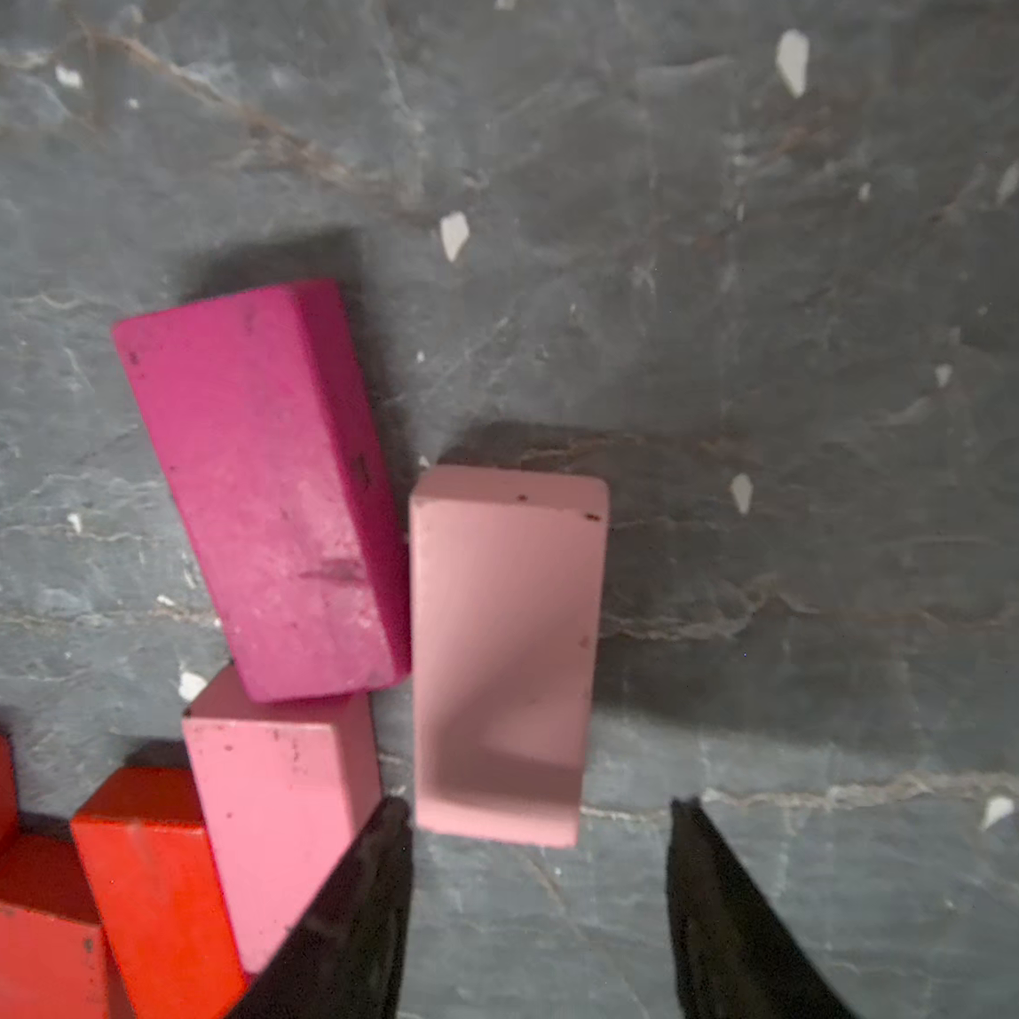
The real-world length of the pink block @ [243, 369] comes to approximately 6.0 cm.
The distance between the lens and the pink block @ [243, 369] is 8.3 cm.
